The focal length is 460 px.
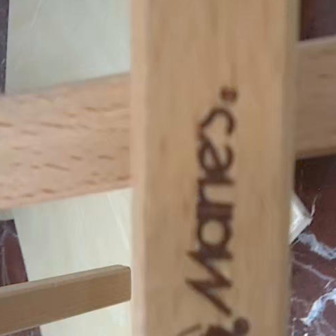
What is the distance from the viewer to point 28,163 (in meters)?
0.10

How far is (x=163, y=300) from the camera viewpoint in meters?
0.06

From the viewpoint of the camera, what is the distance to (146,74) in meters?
0.06

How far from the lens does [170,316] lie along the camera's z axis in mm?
59

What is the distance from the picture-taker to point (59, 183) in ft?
0.33

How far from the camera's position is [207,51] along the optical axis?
59 millimetres

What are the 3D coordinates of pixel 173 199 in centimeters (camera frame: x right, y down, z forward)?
(0.1, 0.4, 5.9)

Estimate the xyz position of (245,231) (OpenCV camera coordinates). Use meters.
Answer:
(0.010, 0.008, 0.059)

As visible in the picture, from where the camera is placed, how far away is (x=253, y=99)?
0.194 ft

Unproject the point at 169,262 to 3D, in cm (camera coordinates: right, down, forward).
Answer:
(0.0, 1.2, 5.9)

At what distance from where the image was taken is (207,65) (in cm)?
5.9

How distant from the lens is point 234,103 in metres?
0.06
